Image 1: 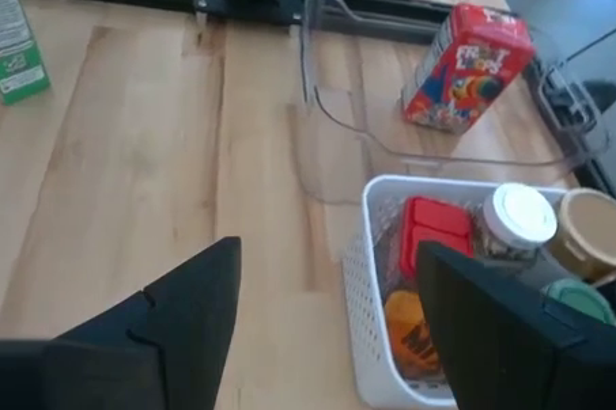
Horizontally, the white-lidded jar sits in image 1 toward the right.
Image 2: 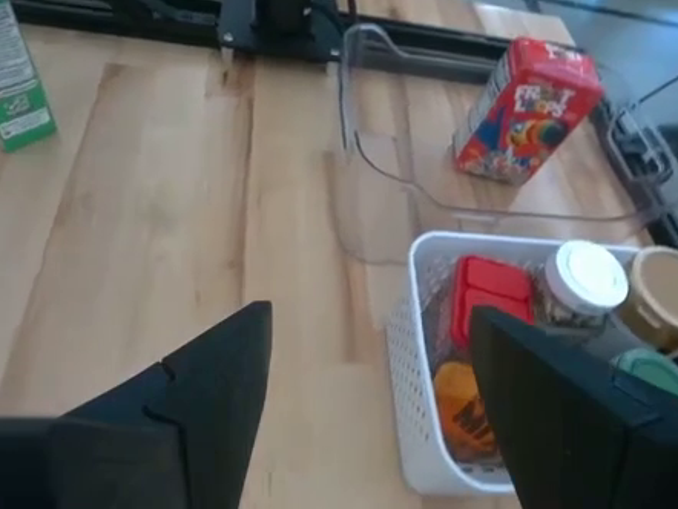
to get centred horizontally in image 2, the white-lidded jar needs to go left.
